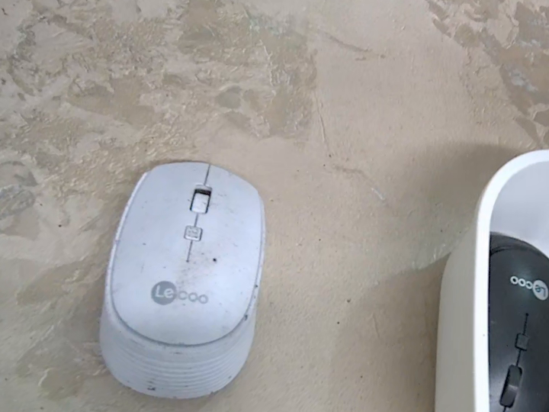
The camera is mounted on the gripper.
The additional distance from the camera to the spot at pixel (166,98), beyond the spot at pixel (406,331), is 44mm.
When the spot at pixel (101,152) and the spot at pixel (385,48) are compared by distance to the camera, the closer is the spot at pixel (101,152).
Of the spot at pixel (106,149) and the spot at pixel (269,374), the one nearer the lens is the spot at pixel (269,374).
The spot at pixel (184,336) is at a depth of 193mm.
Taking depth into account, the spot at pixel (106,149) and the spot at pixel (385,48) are 165mm apart.
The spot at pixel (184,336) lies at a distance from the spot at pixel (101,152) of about 102mm.
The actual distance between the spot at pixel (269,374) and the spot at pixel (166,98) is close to 137mm.
